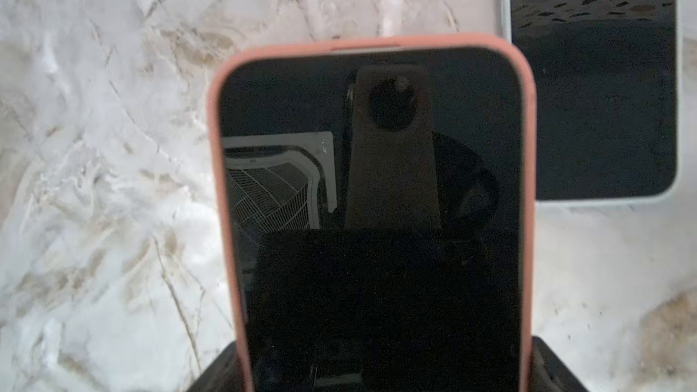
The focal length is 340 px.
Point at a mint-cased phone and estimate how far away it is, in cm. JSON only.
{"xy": [593, 60], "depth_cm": 15.3}
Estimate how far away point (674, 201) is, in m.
0.162
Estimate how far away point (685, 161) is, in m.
0.160
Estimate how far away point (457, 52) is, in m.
0.075
